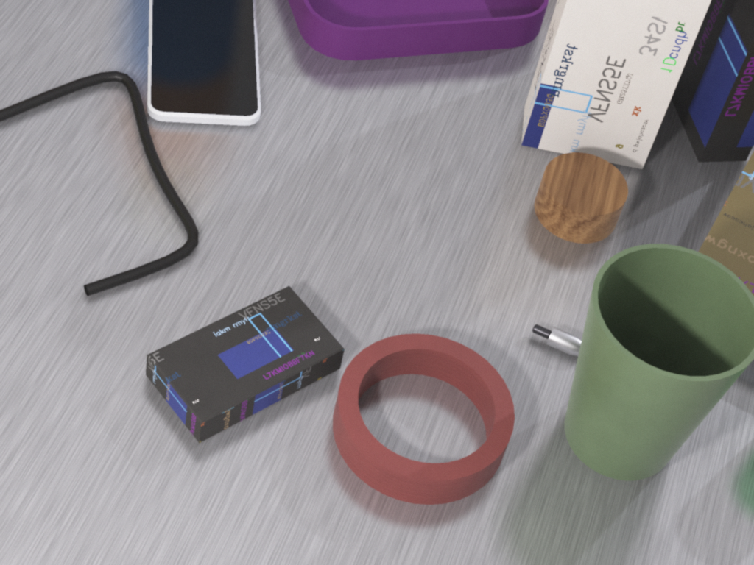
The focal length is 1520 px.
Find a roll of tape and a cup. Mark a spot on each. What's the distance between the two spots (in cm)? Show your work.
Roll of tape: at (403, 470), depth ≈ 79.7 cm
Cup: at (668, 332), depth ≈ 84.3 cm
Gap across the image ≈ 16.4 cm
Depth gap = 84.3 − 79.7 = 4.6 cm
Distance = √(gap across the image² + depth gap²) = √(16.4² + 4.6²) = 17.0 cm
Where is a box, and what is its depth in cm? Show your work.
Pixel: (244, 363)
Opposite edges: (167, 402), (320, 321)
Size in pixels = √((320 − 167)² + (402 − 321)²) = 173 px
Actual size ≈ 9.8 cm
Distance from the camera = focal length × actual size ÷ size in pixels = 1520 × 9.8 ÷ 173 = 86.1 cm
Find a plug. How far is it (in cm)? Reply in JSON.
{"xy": [559, 339], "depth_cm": 88.9}
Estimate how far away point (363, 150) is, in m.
0.979
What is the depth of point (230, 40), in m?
1.015
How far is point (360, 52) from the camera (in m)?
1.029
